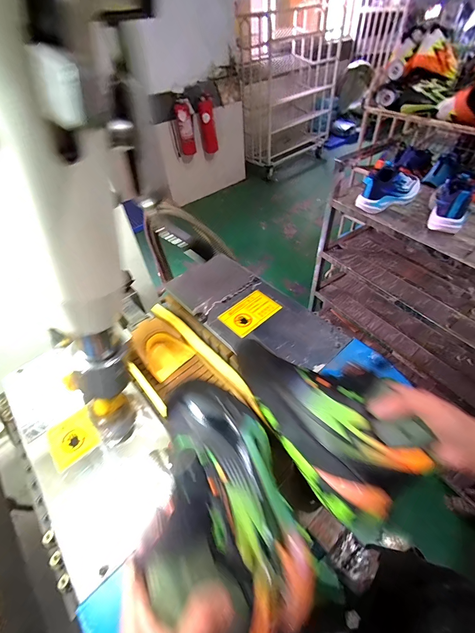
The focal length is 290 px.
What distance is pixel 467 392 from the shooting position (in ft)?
2.929

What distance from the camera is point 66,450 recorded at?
45.8 cm

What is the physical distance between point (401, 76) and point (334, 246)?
568 millimetres

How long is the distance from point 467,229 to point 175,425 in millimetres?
910

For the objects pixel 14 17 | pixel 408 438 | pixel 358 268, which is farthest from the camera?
pixel 358 268

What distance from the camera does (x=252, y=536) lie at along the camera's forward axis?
0.840 ft

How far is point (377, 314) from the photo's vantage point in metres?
1.134

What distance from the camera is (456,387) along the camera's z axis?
2.981 feet

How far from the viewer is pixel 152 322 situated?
66.5 centimetres

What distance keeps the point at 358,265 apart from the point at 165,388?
78.9 cm

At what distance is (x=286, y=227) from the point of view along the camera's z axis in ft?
7.841

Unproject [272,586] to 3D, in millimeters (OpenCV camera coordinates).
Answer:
(30, 227, 241)

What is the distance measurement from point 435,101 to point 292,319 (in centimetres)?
91.1

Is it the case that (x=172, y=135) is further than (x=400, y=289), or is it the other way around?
(x=172, y=135)

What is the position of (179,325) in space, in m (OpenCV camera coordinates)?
(-0.132, 0.021, 0.646)

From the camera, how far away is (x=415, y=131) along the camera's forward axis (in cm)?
123.8

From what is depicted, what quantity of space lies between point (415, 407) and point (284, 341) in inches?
11.16

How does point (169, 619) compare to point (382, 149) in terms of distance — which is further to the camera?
point (382, 149)

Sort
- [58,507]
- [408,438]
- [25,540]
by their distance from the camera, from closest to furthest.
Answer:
[408,438] → [58,507] → [25,540]

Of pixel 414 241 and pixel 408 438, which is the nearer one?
pixel 408 438

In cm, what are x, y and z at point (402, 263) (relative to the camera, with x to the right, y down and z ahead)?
(58.6, -18.7, 101.2)

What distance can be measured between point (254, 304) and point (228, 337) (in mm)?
104

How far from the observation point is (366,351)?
53.8cm
